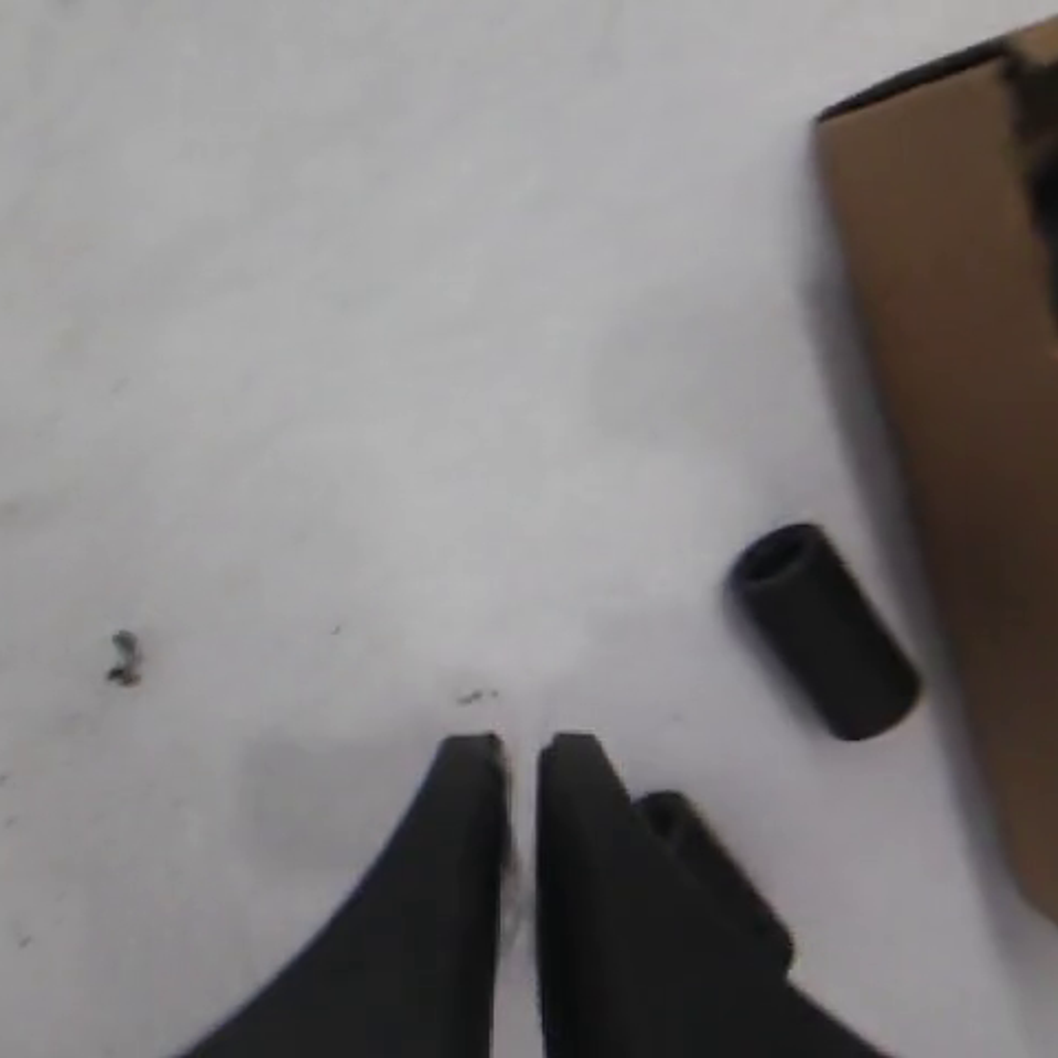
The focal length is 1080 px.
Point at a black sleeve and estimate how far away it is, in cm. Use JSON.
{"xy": [821, 627], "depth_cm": 17.8}
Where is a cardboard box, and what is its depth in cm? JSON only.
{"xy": [946, 439], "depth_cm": 17.5}
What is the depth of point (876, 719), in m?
0.185
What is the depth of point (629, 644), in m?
0.189
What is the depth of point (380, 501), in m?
0.174
